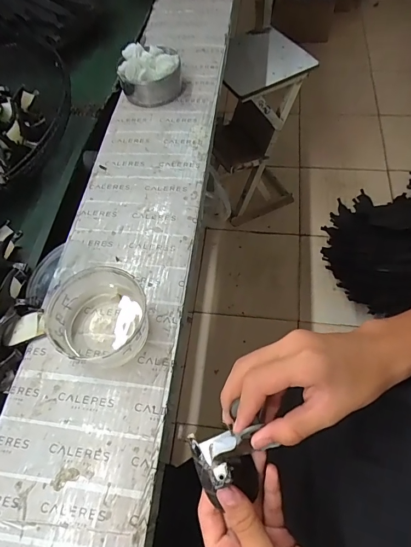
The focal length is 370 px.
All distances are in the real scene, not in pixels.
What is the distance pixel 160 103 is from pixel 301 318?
96.6 centimetres

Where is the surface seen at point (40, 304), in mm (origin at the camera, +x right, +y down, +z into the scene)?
(-233, 44, 518)

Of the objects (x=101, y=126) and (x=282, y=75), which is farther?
(x=282, y=75)

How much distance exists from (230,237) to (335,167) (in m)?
0.675

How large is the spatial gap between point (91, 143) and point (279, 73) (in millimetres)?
795

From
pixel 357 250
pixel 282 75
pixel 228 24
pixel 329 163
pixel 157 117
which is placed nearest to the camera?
pixel 157 117

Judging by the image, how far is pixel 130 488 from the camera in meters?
0.391

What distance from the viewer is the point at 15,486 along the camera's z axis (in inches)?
15.70

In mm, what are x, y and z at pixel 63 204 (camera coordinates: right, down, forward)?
(-253, -123, 653)

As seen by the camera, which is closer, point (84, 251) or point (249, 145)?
point (84, 251)

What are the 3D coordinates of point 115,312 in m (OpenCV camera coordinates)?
(-0.119, 0.052, 0.486)

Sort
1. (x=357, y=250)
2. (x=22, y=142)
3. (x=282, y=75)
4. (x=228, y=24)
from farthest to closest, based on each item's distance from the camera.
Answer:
(x=357, y=250) → (x=282, y=75) → (x=228, y=24) → (x=22, y=142)

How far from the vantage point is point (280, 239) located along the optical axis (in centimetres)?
160.6

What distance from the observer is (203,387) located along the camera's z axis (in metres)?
1.302

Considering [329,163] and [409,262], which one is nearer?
[409,262]

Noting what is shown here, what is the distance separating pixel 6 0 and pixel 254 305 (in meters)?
1.163

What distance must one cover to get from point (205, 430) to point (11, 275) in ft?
3.023

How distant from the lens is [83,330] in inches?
18.85

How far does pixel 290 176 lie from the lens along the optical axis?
1844 mm

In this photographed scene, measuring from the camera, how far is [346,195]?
5.546 ft

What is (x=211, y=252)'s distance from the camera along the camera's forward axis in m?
1.552

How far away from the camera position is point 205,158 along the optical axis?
0.640 metres

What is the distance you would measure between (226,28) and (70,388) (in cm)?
86.5
